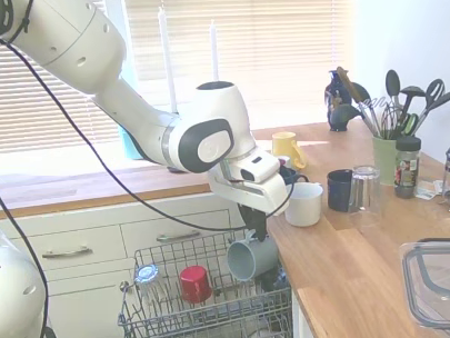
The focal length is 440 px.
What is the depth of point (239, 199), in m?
0.892
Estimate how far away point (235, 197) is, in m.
0.900
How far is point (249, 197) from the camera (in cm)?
86.3
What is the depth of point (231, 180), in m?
0.850
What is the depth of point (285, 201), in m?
0.833
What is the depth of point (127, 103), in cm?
73.5
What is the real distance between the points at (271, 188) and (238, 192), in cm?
10.3
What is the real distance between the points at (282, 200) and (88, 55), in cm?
41.8
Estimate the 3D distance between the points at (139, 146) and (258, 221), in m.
0.282
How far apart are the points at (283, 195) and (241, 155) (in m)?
0.110
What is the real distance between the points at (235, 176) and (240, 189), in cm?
5.7
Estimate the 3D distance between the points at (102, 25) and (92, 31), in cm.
2.0
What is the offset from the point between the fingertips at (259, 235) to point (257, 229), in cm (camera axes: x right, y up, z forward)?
-0.4, 1.4, -2.8
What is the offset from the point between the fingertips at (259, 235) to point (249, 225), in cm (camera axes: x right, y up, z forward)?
-2.1, 2.3, -1.6
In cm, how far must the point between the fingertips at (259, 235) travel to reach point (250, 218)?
4.8
